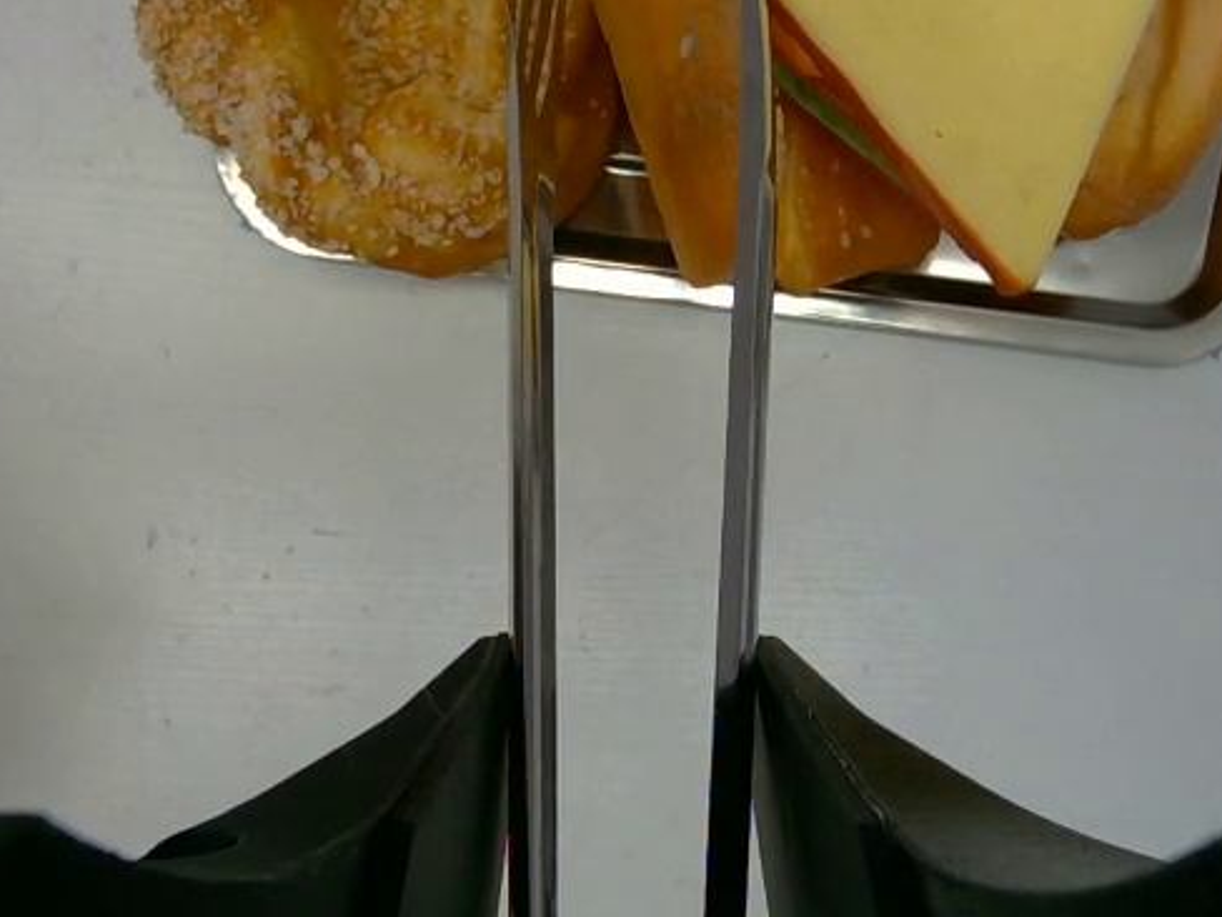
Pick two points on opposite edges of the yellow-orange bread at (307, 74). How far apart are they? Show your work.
True span ≈ 8.6 cm
Edges: (156, 74), (504, 76)
Apparent span = √((504 - 156)² + (76 - 74)²) = 348 px
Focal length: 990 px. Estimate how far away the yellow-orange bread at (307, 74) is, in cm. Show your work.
Depth = focal length × true span / apparent span = 990 × 8.6 / 348 = 24.5 cm
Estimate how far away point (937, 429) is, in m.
0.34
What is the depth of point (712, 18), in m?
0.20
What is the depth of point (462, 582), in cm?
34.5
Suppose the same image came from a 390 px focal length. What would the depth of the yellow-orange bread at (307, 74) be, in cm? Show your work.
Depth = focal length × true span / apparent span = 390 × 8.6 / 348 = 9.6 cm
